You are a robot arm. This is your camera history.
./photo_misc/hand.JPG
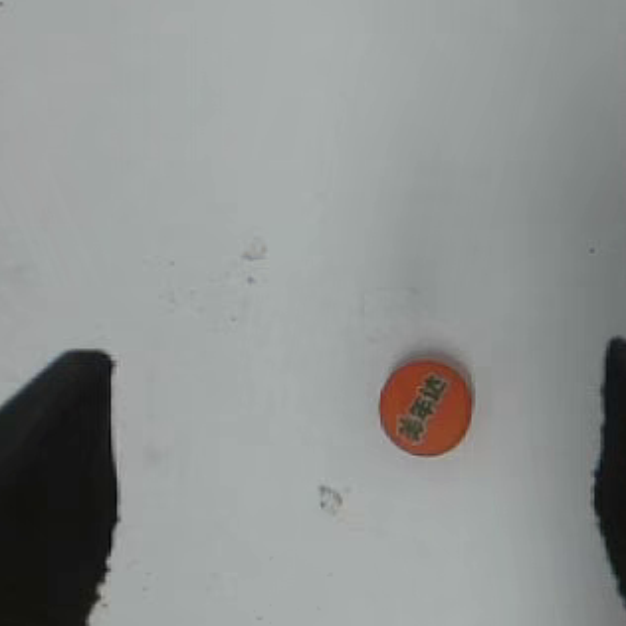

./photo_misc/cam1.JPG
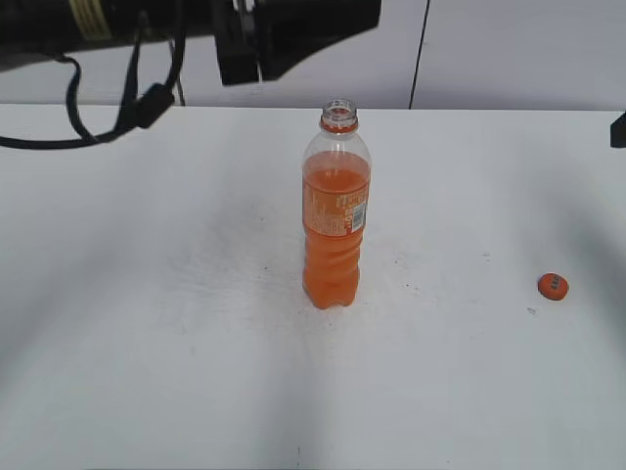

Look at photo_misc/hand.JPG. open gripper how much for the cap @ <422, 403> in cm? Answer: 2.9
